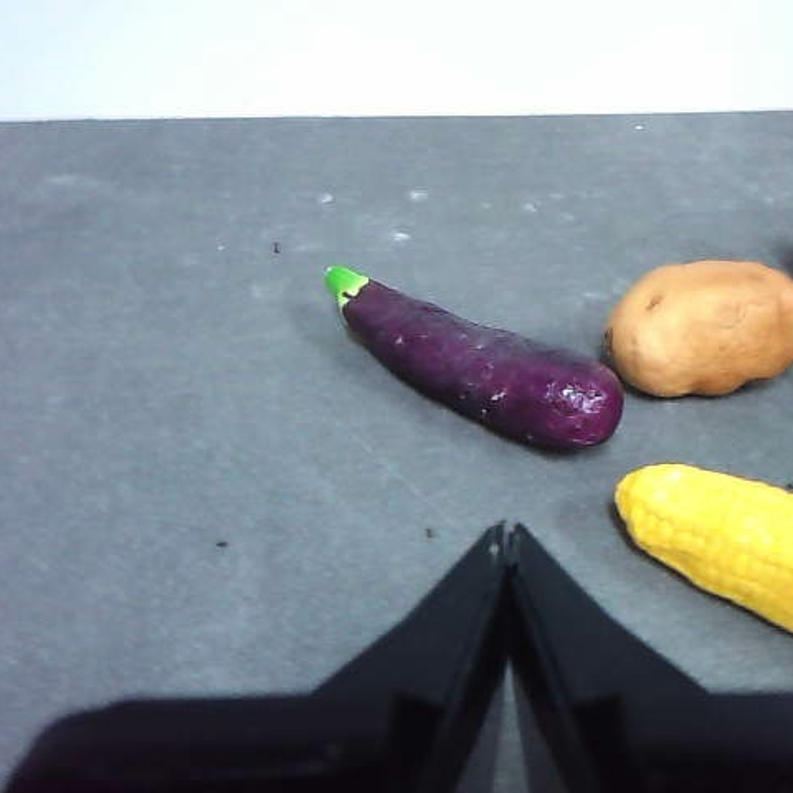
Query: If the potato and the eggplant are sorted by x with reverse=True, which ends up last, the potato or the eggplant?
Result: the eggplant
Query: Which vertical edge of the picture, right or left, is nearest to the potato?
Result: right
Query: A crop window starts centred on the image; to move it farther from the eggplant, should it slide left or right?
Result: left
